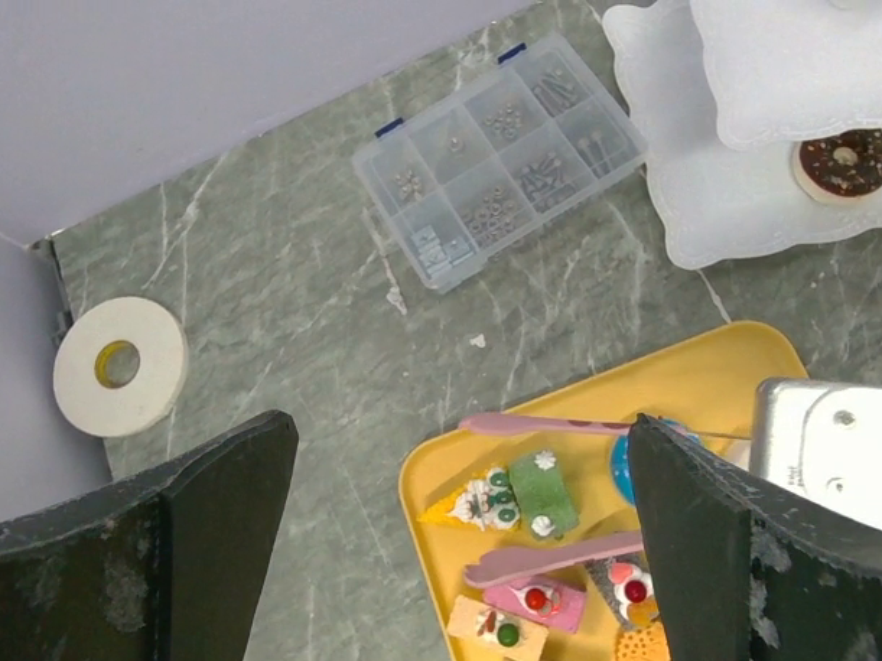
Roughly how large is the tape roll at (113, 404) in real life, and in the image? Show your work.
Actual span ≈ 12.1 cm
Edges: (120, 298), (120, 436)
Span in the image = 436 - 298 = 138 px
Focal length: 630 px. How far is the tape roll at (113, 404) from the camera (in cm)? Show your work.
Depth = focal length * actual span / span in the image = 630 * 12.1 / 138 = 55.2 cm
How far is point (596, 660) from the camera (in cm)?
42.8
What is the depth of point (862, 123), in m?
0.35
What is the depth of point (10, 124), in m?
0.48
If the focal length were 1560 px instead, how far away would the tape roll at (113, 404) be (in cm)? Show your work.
Depth = focal length * actual span / span in the image = 1560 * 12.1 / 138 = 136.8 cm
